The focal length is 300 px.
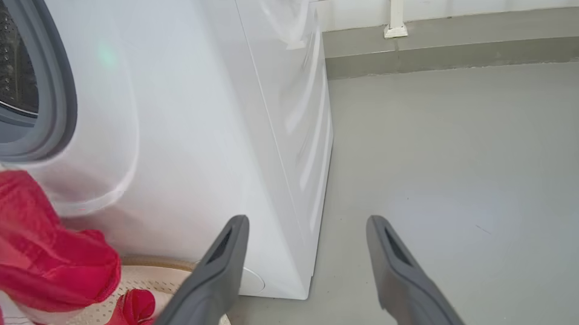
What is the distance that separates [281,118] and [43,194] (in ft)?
0.83

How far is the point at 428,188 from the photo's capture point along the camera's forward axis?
61.6 cm

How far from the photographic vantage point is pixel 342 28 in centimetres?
123.7

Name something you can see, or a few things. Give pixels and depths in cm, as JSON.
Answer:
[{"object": "washing machine", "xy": [202, 110], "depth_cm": 24.2}, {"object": "clothes", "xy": [20, 231], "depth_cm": 25.7}]

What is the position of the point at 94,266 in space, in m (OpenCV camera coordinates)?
(-0.209, 0.110, 0.305)

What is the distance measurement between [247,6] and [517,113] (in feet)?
2.59

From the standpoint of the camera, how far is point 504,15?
1084mm

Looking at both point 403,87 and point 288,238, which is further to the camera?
point 403,87

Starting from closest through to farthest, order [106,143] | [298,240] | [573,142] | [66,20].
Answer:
1. [66,20]
2. [106,143]
3. [298,240]
4. [573,142]

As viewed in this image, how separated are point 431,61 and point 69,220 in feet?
3.44

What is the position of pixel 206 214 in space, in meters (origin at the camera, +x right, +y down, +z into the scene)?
(-0.096, 0.059, 0.333)

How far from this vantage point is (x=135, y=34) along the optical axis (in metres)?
0.21

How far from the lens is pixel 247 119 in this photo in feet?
0.83

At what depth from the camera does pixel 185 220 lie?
1.144 ft

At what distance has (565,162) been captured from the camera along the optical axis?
0.60m

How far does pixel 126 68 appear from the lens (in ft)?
0.77

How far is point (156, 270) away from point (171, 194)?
172mm

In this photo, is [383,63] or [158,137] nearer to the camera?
[158,137]
